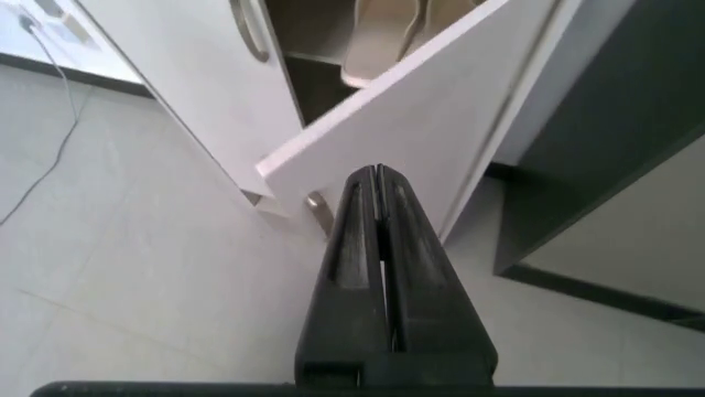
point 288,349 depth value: 96.7 cm
